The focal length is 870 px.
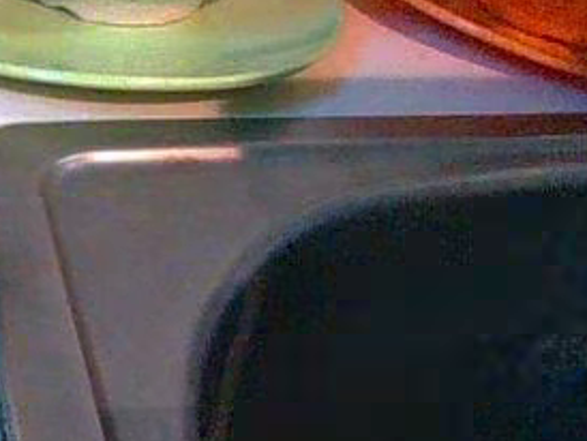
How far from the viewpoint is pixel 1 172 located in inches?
9.01

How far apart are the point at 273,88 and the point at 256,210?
7.2 cm

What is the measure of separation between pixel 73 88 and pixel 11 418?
0.14 metres

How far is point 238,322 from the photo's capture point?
222 millimetres

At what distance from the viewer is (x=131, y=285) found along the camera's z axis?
20.4 centimetres

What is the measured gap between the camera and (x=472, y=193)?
283mm

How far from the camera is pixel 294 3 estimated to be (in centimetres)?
34.2

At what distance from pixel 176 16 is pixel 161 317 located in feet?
0.47

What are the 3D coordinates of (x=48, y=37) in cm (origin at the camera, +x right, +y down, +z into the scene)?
(-8.1, -6.0, 28.0)

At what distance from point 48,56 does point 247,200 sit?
83 mm

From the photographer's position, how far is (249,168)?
25.7cm

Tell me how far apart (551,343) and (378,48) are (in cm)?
25.9

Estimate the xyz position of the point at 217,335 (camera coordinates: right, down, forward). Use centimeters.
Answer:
(-1.9, 2.8, 20.8)

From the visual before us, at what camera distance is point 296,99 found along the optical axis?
11.75 inches

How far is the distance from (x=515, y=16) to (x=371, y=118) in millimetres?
108

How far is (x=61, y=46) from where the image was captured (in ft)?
0.91

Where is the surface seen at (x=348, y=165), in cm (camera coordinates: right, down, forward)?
(1.6, -1.6, 27.1)

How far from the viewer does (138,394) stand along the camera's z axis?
0.18 m
